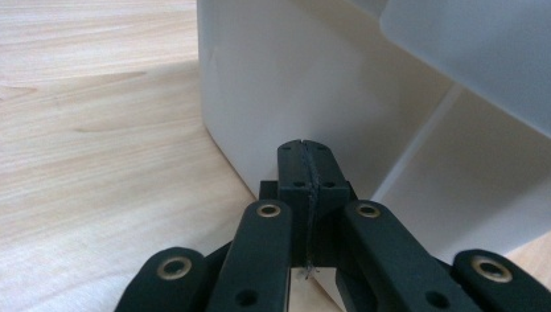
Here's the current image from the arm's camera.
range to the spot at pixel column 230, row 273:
0.054 meters
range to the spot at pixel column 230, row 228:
0.152 meters
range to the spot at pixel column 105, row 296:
0.120 meters
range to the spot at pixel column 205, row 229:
0.149 meters
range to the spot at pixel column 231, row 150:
0.173 meters
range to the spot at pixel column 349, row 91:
0.084 meters
